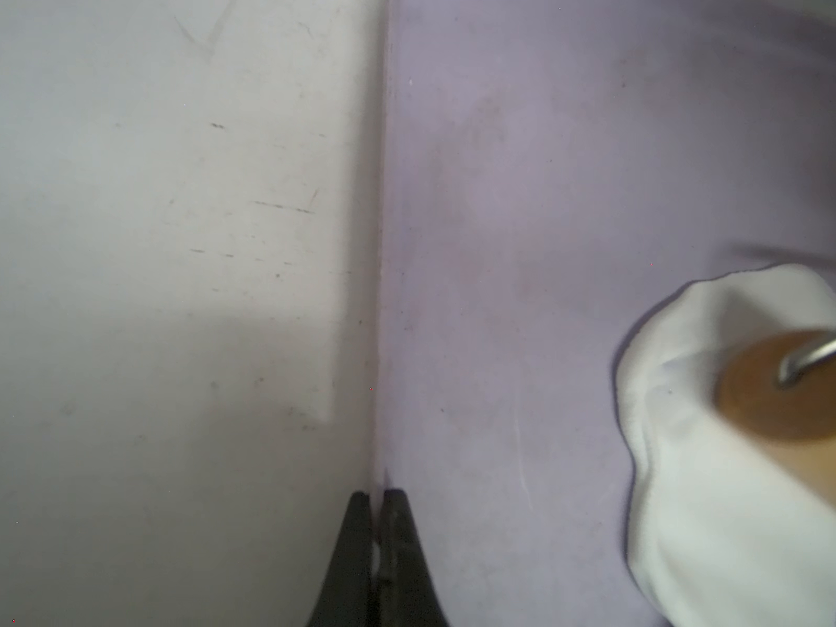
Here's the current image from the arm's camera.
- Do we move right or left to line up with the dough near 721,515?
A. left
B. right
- B
